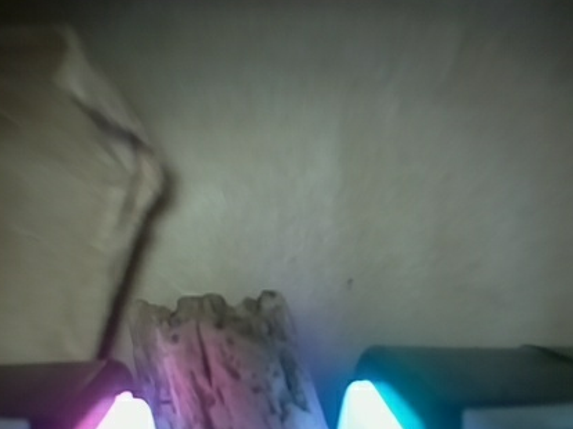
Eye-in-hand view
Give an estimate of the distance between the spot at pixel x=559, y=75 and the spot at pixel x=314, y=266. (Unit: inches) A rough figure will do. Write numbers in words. Two inches.
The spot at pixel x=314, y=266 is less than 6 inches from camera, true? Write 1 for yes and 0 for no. 1
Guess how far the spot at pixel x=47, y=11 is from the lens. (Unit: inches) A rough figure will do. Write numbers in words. Three inches.
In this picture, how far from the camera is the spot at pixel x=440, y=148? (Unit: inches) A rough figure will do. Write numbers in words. Three inches.
